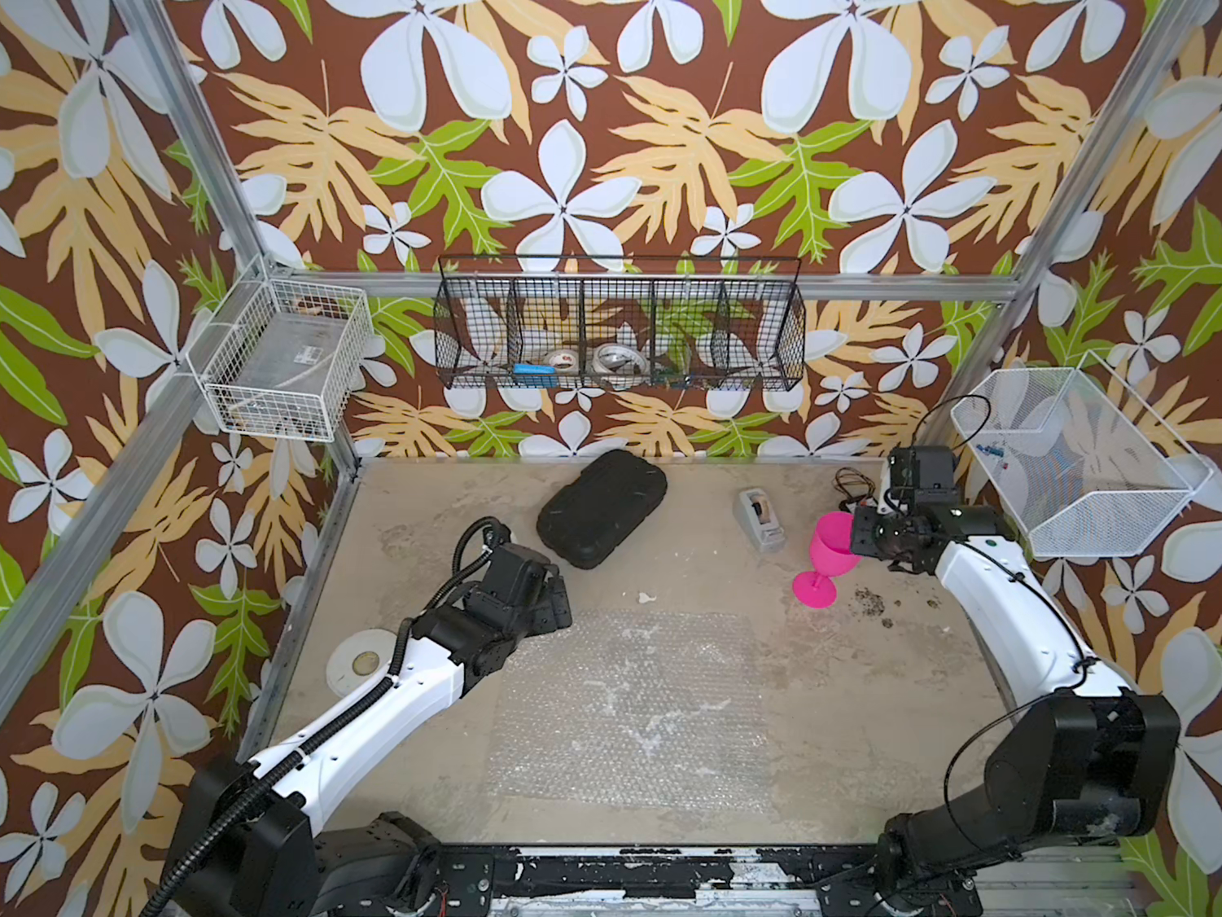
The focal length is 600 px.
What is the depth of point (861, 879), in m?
0.756
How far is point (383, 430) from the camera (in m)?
1.228
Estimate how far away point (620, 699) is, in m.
0.910
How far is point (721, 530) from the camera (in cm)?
112.8
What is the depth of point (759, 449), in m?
1.262
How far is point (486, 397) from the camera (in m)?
1.159
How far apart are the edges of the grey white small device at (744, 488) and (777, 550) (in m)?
0.128
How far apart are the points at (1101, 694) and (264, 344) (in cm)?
106.3
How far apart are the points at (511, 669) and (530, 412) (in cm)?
51.4
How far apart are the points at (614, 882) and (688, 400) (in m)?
0.816
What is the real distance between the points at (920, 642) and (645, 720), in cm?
47.6
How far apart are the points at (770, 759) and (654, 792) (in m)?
0.177
